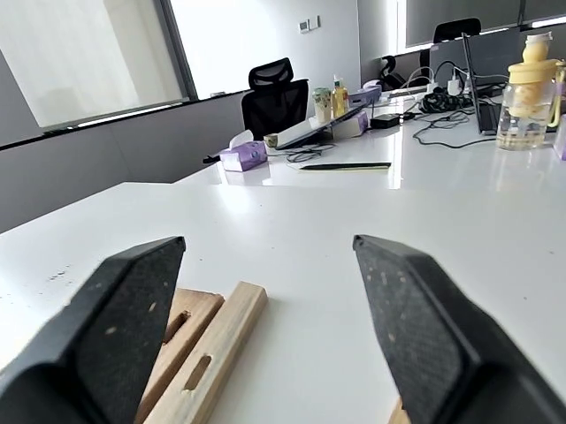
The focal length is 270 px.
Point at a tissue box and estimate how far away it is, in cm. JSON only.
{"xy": [243, 156], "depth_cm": 78.4}
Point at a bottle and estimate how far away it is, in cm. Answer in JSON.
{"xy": [530, 74], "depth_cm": 46.7}
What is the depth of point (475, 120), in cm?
75.8
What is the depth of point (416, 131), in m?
0.80
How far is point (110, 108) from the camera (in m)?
1.56
